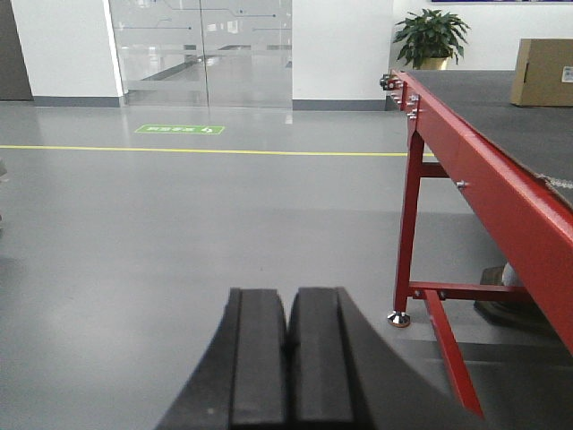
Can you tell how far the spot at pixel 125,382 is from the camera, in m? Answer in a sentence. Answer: The depth of the spot at pixel 125,382 is 1.29 meters.
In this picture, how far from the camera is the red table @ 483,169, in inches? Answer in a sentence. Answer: From where the picture was taken, the red table @ 483,169 is about 30 inches away.
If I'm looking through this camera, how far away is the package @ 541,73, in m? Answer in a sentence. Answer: The package @ 541,73 sits 1.05 meters from the camera.
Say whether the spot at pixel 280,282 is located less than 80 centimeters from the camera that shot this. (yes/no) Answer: no
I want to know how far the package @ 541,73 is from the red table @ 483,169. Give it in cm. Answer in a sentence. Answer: Measured in 3D, the distance from the package @ 541,73 to the red table @ 483,169 is 47 centimeters.
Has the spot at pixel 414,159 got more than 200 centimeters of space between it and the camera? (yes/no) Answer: no
